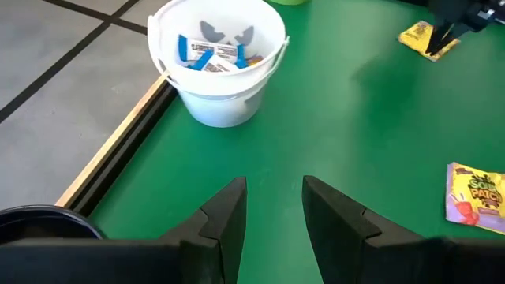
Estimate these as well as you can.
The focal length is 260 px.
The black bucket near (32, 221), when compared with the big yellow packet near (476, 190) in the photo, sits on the left.
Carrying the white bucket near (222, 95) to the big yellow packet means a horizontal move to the right in the frame.
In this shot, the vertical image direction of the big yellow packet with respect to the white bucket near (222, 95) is down.
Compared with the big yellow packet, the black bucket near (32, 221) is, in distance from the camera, closer.
